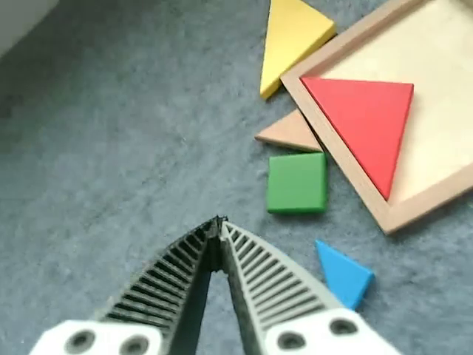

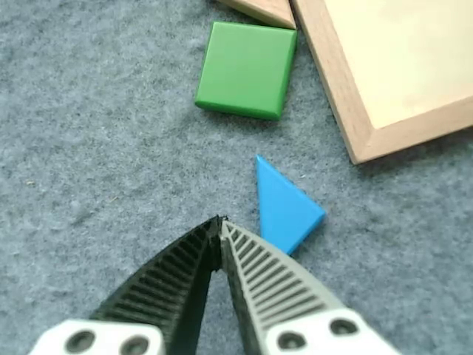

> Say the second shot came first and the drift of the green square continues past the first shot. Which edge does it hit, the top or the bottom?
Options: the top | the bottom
the bottom
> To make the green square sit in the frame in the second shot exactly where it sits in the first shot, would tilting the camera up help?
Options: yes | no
yes
